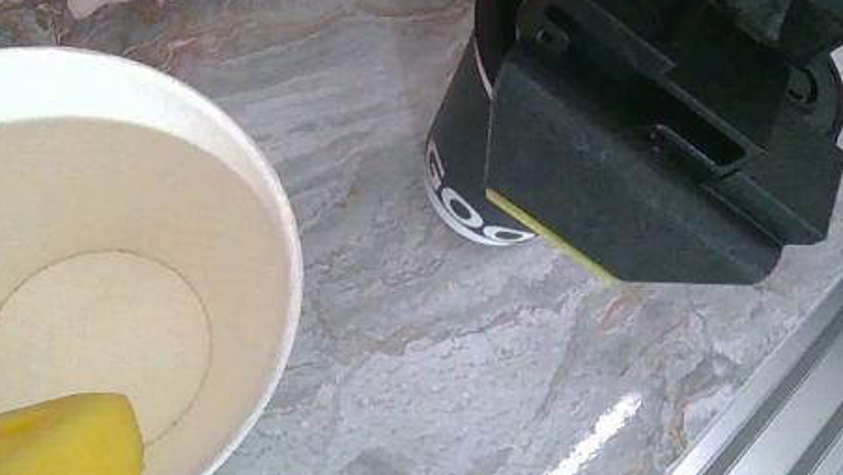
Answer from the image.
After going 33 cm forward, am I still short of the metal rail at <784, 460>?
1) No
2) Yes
1) No
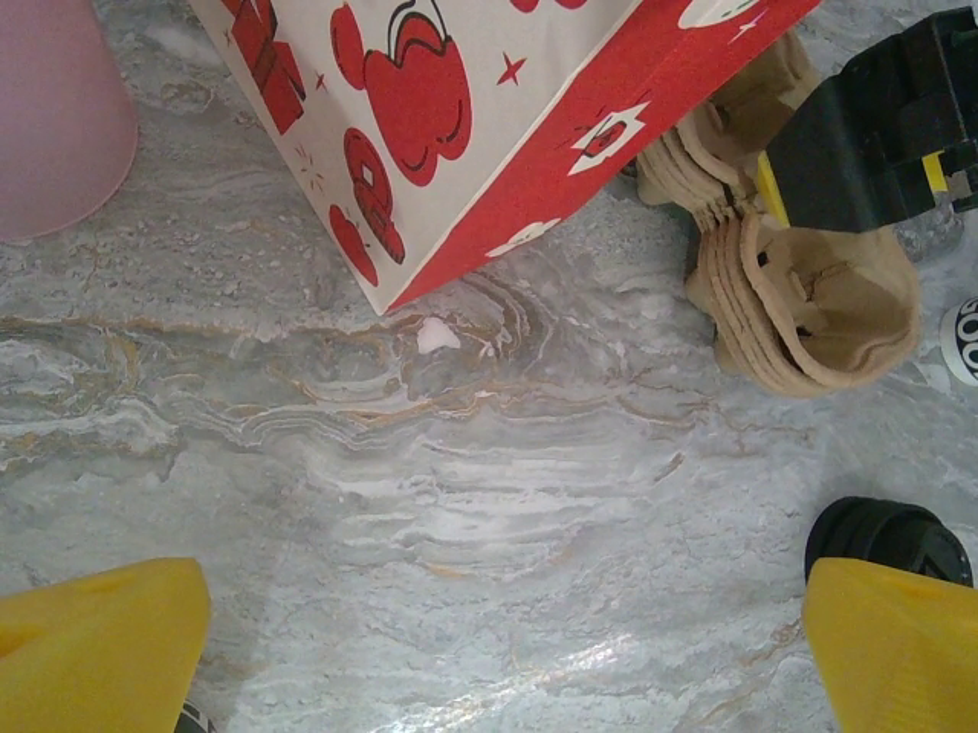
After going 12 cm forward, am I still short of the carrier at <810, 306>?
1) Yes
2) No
1) Yes
